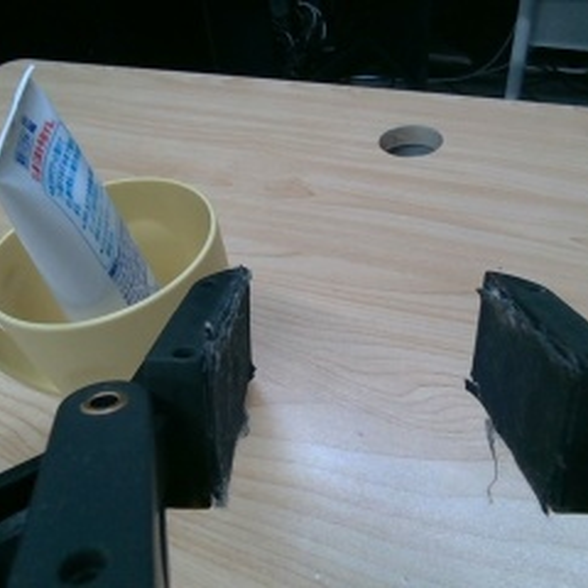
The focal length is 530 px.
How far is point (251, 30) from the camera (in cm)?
146.3
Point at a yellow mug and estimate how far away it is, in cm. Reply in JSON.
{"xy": [60, 354], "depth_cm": 17.5}
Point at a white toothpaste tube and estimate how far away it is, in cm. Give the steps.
Position in the image: (69, 226)
Endpoints: (8, 123), (119, 308)
Span in pixels = sqrt((119 - 8)^2 + (308 - 123)^2) = 216 px
True span ≈ 6.3 cm
Depth = focal length * true span / span in pixels = 530 * 6.3 / 216 = 15.5 cm
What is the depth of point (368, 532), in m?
0.210
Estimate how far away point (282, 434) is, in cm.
24.5
